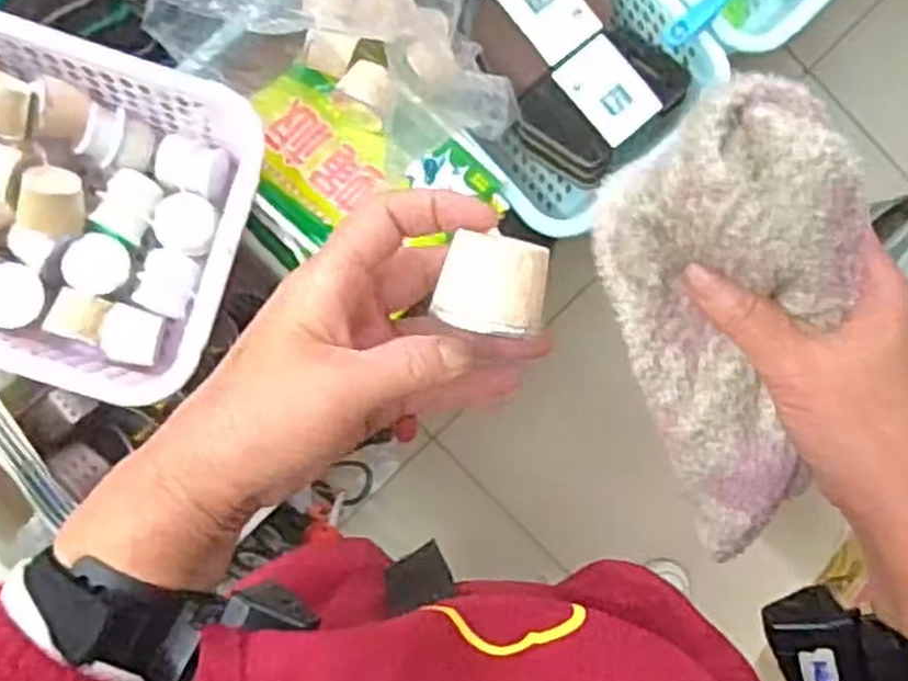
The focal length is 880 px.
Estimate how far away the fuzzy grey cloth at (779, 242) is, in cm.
33.9
